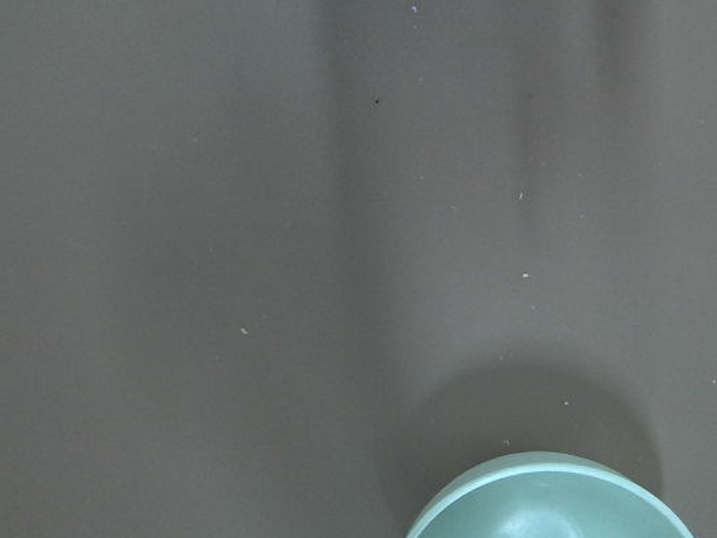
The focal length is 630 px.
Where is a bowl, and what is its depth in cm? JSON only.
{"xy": [534, 520], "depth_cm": 30.3}
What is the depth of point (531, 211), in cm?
28.8
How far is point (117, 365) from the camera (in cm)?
30.1
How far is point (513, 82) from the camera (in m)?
0.282
